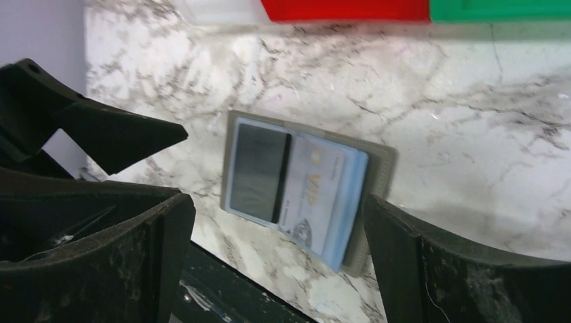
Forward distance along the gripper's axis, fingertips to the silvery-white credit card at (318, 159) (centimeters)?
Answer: 7.3
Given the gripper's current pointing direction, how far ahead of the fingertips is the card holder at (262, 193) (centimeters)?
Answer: 7.1
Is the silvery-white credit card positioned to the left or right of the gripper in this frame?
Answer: right
